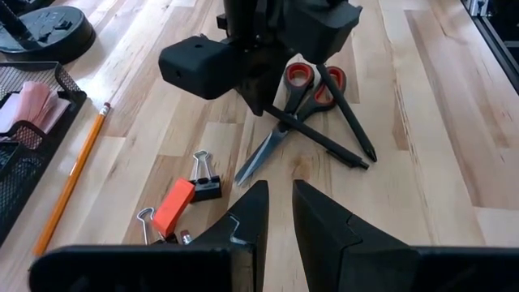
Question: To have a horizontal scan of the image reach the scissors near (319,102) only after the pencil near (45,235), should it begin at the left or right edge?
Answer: Left.

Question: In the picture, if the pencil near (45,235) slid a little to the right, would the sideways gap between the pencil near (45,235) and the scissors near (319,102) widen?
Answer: No.

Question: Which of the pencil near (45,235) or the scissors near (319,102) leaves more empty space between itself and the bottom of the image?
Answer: The scissors.

